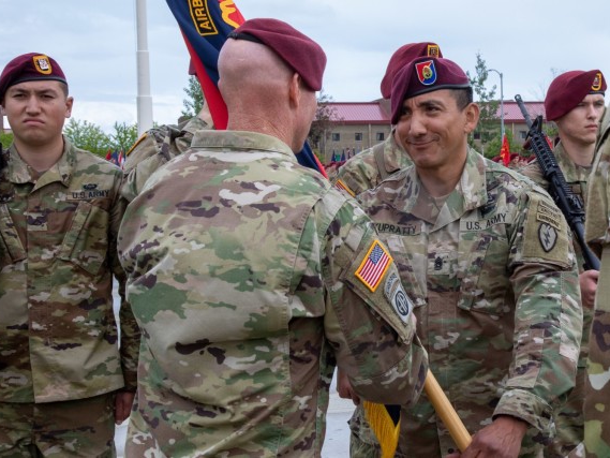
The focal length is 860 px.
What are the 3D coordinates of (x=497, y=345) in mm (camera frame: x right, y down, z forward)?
(717, 434, 3172)

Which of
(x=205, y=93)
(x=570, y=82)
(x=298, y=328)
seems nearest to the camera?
(x=298, y=328)

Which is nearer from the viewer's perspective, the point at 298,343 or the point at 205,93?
the point at 298,343

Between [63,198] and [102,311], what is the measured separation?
57cm

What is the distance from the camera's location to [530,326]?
2890 mm

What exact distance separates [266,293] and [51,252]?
219 cm

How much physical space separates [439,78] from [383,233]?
64cm

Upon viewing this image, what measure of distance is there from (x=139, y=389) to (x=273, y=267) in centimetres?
56

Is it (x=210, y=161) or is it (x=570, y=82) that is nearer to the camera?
(x=210, y=161)

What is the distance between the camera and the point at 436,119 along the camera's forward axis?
3.32 m

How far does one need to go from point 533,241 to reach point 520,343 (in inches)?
14.6

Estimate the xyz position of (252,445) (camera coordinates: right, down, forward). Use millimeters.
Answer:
(-135, 555, 2193)

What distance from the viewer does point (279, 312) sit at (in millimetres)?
2163

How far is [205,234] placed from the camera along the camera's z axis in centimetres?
221

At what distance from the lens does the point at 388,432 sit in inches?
114

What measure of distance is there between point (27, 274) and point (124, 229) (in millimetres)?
1785

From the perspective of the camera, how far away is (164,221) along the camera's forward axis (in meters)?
2.29

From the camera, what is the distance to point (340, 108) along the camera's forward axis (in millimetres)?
71291

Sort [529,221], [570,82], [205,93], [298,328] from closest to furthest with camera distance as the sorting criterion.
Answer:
[298,328]
[529,221]
[205,93]
[570,82]

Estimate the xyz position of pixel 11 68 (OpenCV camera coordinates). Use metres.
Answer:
(-1.41, -0.77, 4.12)

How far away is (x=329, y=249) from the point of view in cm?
222

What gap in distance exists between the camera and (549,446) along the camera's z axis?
13.3ft

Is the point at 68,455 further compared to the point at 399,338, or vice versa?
the point at 68,455
